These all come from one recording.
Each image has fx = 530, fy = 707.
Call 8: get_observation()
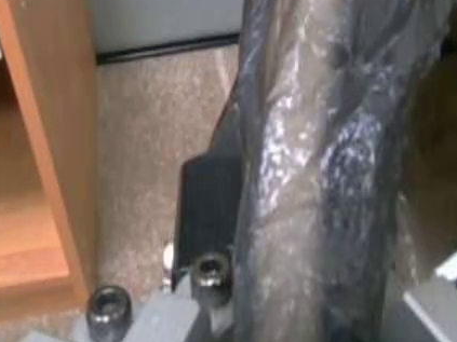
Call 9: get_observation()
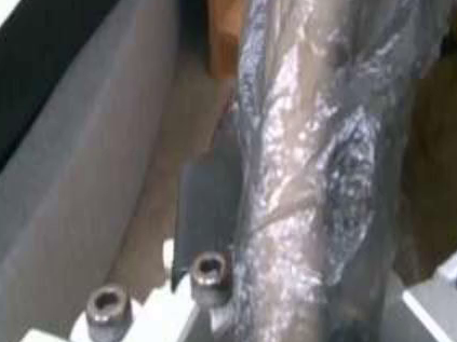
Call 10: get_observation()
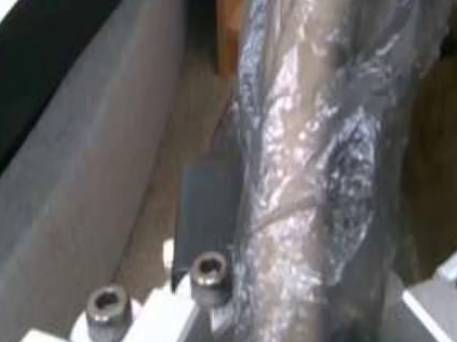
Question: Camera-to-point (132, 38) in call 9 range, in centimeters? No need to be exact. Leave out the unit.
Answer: 55

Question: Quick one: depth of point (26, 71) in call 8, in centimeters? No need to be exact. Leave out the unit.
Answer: 35

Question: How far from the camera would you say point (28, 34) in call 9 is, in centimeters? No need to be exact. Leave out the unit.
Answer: 42

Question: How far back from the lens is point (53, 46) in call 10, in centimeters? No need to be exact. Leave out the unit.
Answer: 44

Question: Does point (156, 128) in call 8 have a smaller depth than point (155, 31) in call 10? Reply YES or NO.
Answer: NO

